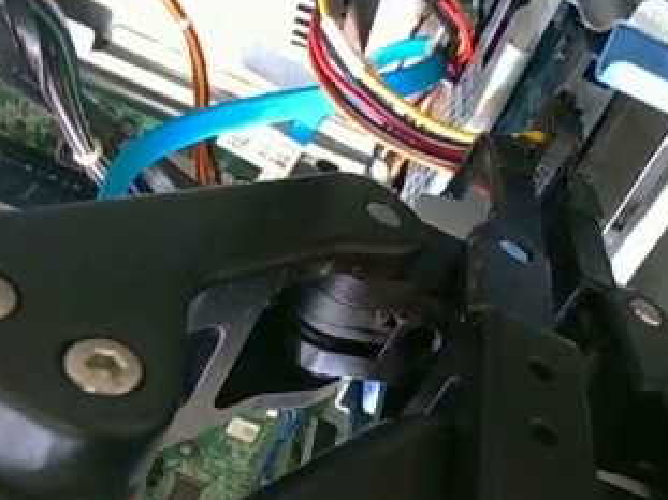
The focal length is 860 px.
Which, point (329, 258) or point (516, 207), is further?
point (516, 207)

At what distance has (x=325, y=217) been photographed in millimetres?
107

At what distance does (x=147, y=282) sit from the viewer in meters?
0.084

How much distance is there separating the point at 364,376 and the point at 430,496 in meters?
0.035

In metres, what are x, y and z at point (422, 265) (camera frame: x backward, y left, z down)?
(-0.113, -0.012, 0.002)

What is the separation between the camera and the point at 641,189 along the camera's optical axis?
15.7cm

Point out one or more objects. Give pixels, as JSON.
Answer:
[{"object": "red-and-yellow wire", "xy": [359, 99]}]

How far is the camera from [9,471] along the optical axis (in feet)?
0.229

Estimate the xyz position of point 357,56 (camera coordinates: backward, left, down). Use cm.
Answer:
(-16.1, -0.5, -3.6)

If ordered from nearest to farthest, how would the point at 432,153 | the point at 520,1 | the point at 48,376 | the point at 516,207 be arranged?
the point at 48,376 → the point at 516,207 → the point at 432,153 → the point at 520,1

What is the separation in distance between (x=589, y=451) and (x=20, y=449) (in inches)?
1.95

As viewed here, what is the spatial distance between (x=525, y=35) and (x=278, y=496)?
0.110 metres

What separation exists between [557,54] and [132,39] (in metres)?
0.201

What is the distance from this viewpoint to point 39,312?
76 millimetres

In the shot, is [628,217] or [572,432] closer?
[572,432]

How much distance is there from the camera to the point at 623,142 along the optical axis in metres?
0.152

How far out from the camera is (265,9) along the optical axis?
1.007ft

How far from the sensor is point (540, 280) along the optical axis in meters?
0.115
